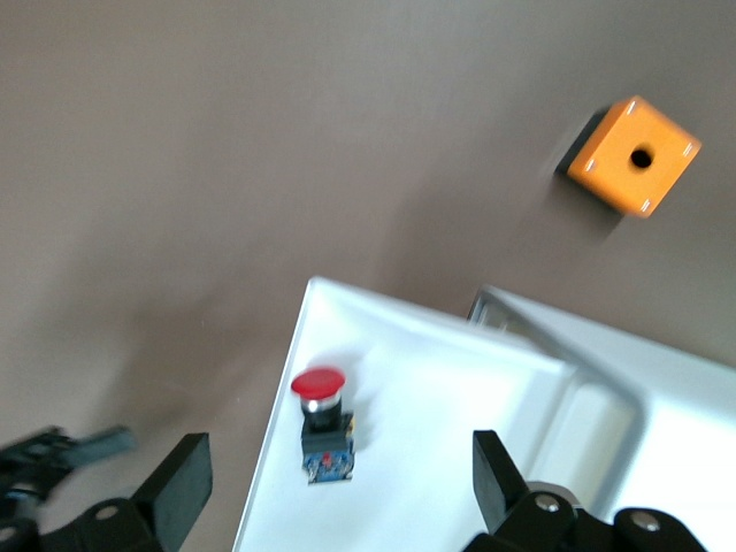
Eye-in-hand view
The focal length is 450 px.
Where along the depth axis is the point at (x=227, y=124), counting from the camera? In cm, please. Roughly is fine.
43 centimeters.
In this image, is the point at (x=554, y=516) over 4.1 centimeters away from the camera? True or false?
True.
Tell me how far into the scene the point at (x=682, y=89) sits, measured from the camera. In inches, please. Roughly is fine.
17 inches.
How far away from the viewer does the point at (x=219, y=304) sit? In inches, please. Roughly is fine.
19 inches.
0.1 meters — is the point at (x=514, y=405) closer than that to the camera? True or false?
False.
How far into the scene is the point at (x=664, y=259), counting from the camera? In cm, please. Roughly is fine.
47 centimeters.
